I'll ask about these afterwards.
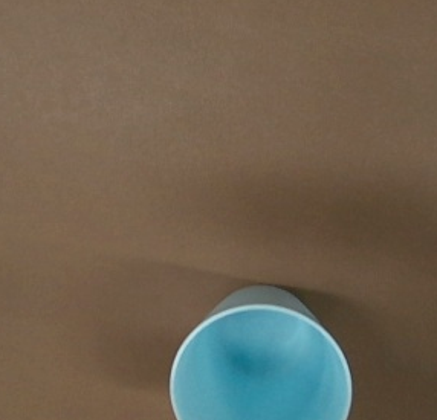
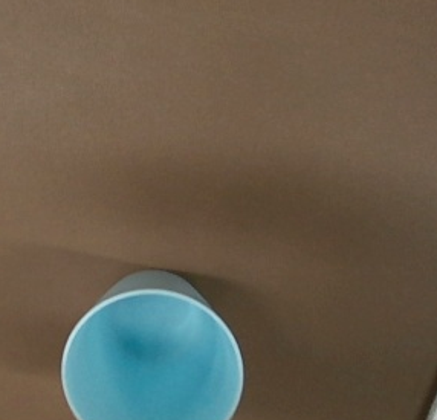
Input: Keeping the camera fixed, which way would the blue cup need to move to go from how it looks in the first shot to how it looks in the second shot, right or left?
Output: left
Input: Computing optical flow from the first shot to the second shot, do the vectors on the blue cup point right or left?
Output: left
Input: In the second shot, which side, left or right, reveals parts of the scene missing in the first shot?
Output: right
